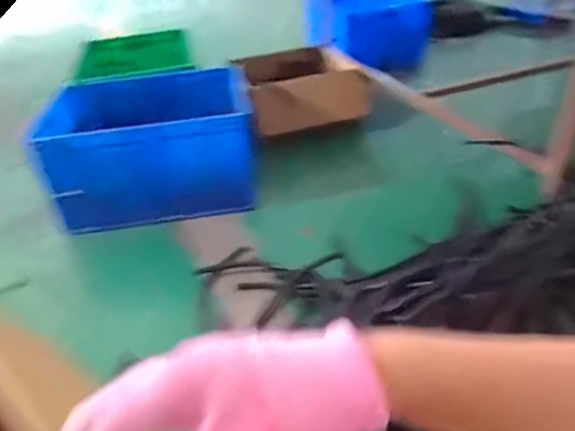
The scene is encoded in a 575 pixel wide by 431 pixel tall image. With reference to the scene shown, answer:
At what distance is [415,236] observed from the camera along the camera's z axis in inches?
62.25

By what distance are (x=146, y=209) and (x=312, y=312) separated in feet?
1.87

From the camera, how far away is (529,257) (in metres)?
0.81

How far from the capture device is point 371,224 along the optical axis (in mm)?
1605

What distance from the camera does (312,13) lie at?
2.53 m

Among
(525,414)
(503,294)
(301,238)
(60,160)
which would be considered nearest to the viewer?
(525,414)

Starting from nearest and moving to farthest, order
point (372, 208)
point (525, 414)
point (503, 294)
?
point (525, 414)
point (503, 294)
point (372, 208)

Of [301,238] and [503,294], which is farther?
[301,238]

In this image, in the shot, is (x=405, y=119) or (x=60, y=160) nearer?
(x=60, y=160)

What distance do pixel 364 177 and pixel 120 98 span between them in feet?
2.53

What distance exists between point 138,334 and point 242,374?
100.9cm

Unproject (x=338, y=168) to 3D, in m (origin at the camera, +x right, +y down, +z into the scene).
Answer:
(0.161, -0.148, 1.559)

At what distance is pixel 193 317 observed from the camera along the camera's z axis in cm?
117.6

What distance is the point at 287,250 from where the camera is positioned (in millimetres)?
1420

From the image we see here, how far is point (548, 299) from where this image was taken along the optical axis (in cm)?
82.6

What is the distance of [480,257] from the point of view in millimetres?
835

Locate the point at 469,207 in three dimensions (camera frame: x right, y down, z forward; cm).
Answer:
(53.7, -2.3, 146.2)

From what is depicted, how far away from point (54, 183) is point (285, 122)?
32.54 inches

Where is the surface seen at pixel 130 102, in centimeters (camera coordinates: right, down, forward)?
(-45.6, -32.7, 144.7)

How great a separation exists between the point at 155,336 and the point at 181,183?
0.39 m

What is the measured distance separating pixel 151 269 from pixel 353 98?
89.5 centimetres

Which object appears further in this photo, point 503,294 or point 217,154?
point 217,154

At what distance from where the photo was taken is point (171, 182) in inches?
51.09
